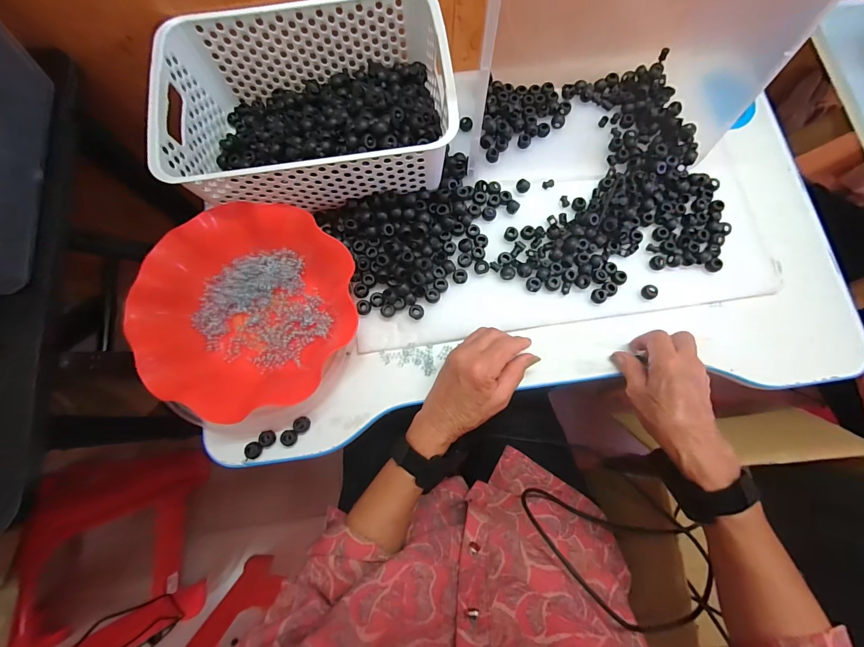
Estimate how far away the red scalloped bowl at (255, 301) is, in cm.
39.9
